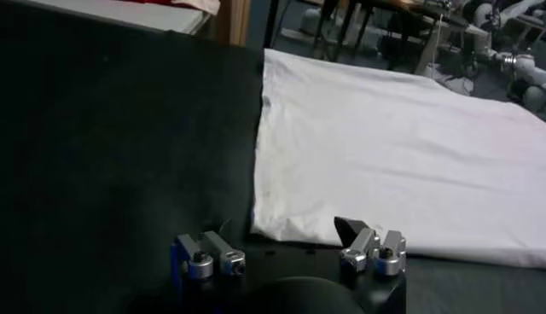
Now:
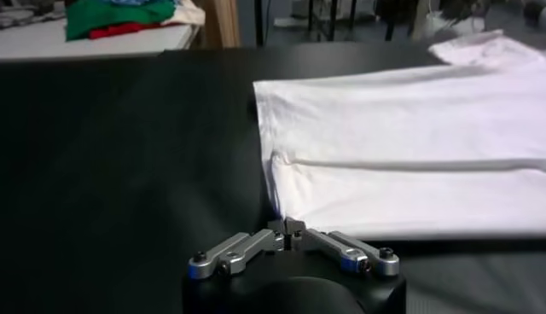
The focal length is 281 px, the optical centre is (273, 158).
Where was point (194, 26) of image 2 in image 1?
[205, 13]
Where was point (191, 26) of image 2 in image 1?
[203, 12]
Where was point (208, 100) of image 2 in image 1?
[207, 95]
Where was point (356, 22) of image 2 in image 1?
[359, 53]
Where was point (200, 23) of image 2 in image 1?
[211, 12]
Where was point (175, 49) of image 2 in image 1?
[180, 32]
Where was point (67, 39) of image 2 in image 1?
out of view
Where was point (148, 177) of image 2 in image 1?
[121, 169]
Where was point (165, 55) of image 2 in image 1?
[168, 35]
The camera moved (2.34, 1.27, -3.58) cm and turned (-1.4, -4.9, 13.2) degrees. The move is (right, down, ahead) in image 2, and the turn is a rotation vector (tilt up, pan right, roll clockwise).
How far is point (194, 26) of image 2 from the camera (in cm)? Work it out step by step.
In image 1: (205, 13)
Lens distortion: small
Without the rotation = (205, 13) rotated by (1.4, 4.9, -13.2) degrees = (198, 24)
Shift in x = 198 - 194 = 4 px, too small to triangulate
Depth ≈ 82.1 cm
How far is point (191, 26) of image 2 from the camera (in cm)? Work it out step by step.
In image 1: (203, 12)
Lens distortion: small
Without the rotation = (203, 12) rotated by (1.4, 4.9, -13.2) degrees = (195, 24)
Shift in x = 195 - 191 = 4 px, too small to triangulate
Depth ≈ 80.6 cm
